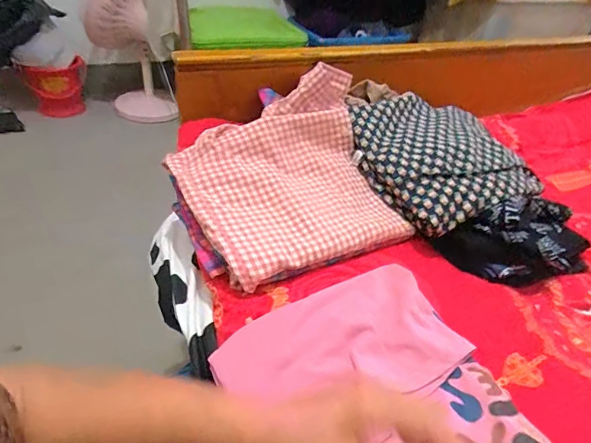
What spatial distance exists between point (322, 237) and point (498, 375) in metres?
0.245

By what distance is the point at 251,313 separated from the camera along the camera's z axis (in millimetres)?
453

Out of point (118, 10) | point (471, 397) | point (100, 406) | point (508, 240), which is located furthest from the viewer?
point (118, 10)

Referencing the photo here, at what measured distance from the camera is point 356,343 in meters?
0.431

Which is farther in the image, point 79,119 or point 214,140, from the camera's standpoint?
point 79,119

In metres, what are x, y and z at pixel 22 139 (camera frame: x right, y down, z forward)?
(-1.264, -0.380, 1.895)

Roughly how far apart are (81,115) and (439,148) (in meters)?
1.710

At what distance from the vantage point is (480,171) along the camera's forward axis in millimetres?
600

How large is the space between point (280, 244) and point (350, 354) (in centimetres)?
15.0

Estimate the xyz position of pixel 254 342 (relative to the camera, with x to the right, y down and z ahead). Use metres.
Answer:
(-0.043, 0.127, 0.429)

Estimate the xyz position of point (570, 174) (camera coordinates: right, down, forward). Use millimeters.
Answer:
(568, -97, 847)

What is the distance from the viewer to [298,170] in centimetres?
59.5

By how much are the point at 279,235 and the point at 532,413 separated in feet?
1.057

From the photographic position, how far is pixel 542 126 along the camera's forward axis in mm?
960

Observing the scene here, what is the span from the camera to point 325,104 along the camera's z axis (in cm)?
64.5

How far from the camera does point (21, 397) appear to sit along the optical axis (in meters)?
0.303

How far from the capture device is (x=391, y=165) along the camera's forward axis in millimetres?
592

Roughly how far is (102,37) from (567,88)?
1.740m

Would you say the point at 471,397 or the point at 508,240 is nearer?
the point at 471,397

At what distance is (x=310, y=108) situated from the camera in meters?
0.628

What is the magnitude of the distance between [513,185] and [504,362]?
10.64 inches

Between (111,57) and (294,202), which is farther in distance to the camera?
(111,57)

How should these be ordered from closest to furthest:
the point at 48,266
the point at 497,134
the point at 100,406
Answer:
the point at 100,406, the point at 497,134, the point at 48,266
